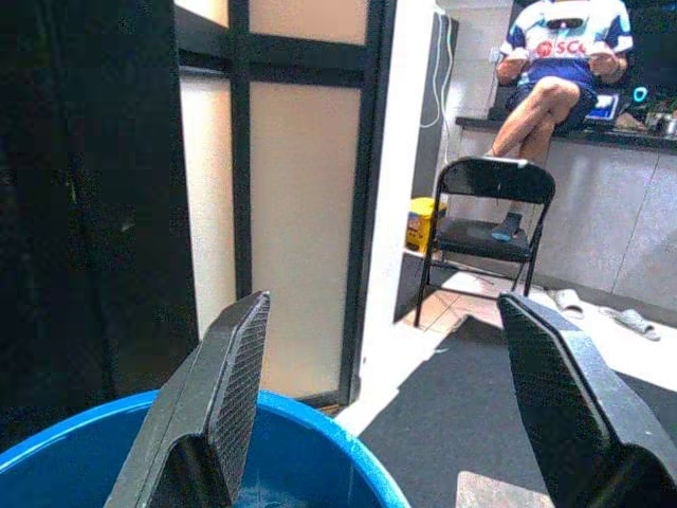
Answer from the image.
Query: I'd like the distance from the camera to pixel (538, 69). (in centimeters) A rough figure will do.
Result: roughly 158 centimeters
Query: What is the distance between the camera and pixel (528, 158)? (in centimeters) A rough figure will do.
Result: roughly 151 centimeters
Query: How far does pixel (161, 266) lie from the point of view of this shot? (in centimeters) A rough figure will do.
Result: roughly 36 centimeters
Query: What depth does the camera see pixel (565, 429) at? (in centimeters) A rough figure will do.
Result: roughly 8 centimeters
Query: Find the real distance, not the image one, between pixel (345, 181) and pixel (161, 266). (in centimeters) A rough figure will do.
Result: roughly 64 centimeters
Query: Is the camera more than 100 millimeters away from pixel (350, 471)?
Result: yes
